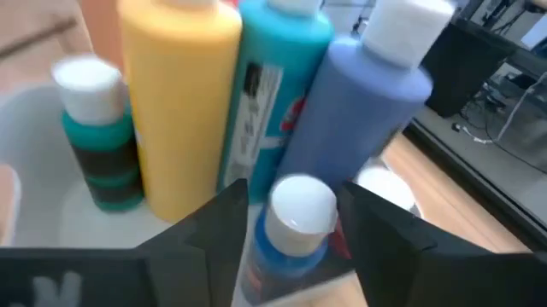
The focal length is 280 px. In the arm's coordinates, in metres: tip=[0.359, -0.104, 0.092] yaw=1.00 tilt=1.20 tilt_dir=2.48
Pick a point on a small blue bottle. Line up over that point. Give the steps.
Small blue bottle: at (291, 229)
Spot straight below the gripper: (298, 202)
Error right in the picture ≈ -0.004 m
Error up in the picture ≈ -0.013 m
Picture right, in the arm's axes = (cos(yaw), sin(yaw)) = (cos(1.00), sin(1.00)) = (0.540, 0.841)
Picture up, in the arm's axes = (-sin(yaw), cos(yaw)) = (-0.841, 0.540)
Move = error right × picture right + error up × picture up = -0.004 × (0.540, 0.841) + (-0.013) × (-0.841, 0.540) = (0.009, -0.010) m
New position = tip + move = (0.359, -0.104) + (0.009, -0.010) = (0.368, -0.114) m
Length of the move = √(0.009² + (-0.010)²) = 0.013 m
Lined up already (within 0.02 m)? 0.013 < 0.02, so yes
